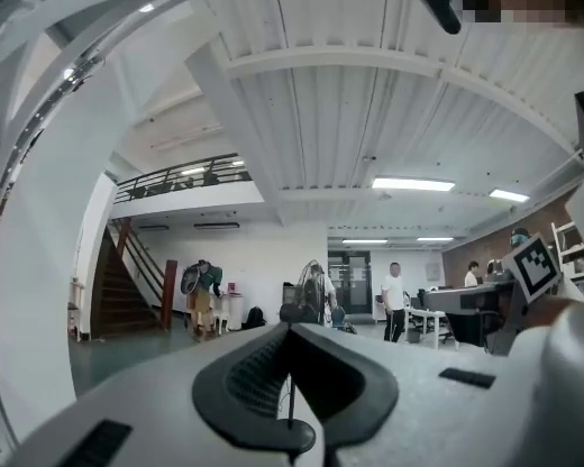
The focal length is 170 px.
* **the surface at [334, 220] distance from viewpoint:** 4.08 meters.
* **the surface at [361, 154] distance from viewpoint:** 2.02 meters.
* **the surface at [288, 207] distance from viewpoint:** 3.37 meters.
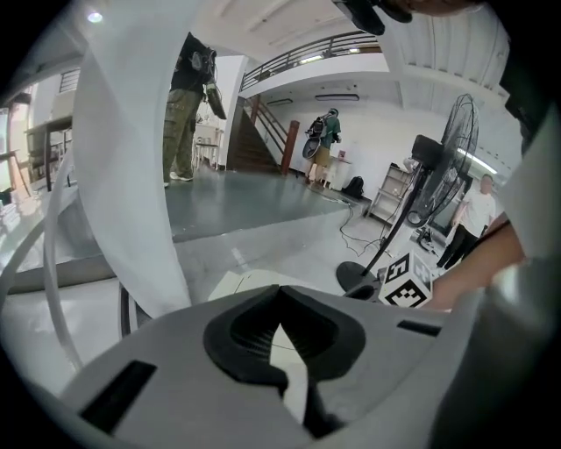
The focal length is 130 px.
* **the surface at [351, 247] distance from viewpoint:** 1.36 meters.
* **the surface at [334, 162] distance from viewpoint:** 3.04 meters.
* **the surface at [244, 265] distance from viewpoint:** 0.85 meters.
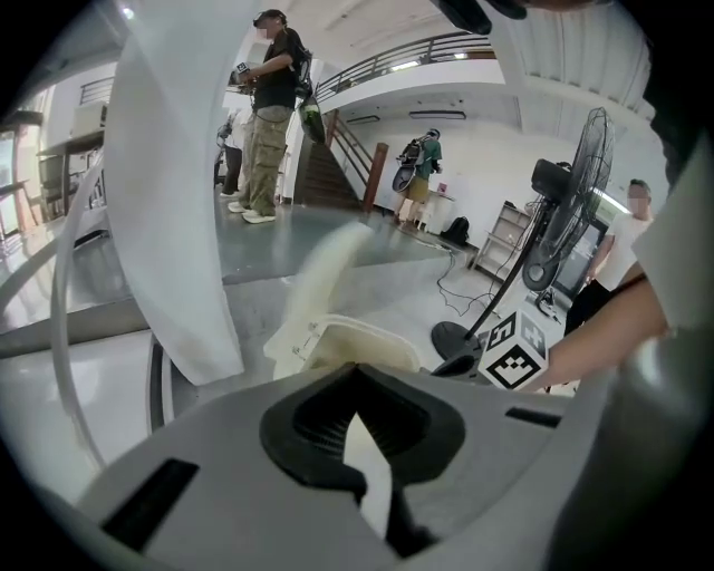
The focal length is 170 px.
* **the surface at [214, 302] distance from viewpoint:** 0.38 meters.
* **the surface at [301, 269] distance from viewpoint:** 0.72 meters.
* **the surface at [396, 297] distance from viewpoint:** 1.24 meters.
